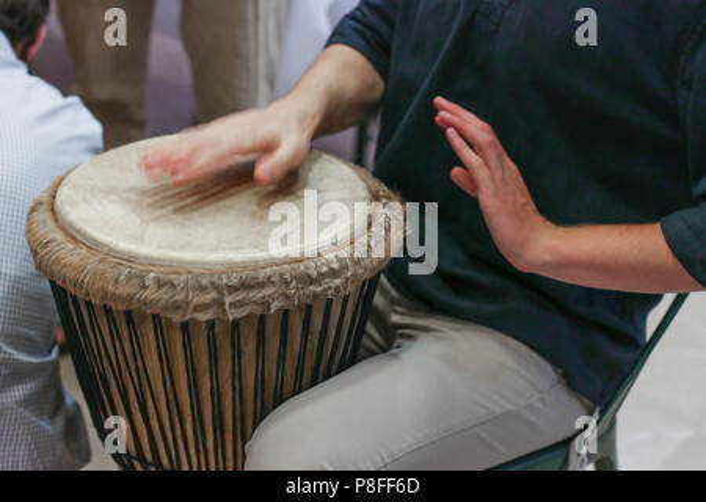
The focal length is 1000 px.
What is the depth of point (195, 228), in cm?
104.6
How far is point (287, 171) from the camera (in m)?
1.146
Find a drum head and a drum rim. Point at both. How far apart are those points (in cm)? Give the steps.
Drum head: at (200, 210), depth ≈ 107.4 cm
Drum rim: at (206, 280), depth ≈ 98.1 cm
Offset across the image ≈ 7.5 cm
Depth offset = 107.4 - 98.1 = 9.3 cm
Distance = √(offset across the image² + depth offset²) = √(7.5² + 9.3²) = 11.9 cm
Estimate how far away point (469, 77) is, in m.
1.144
